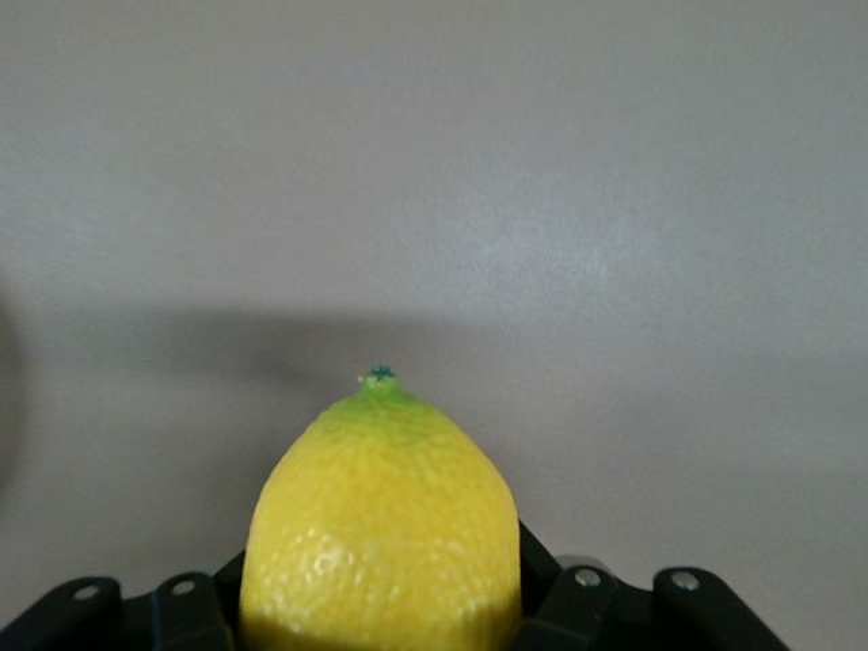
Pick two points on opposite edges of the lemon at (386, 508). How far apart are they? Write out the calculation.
Real span ~ 5.4 cm
Opposite edges: (255, 508), (514, 508)
Apparent span = 514 - 255 = 259 px
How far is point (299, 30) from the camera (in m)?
0.238
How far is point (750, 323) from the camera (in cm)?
24.7
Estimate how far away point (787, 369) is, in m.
0.249
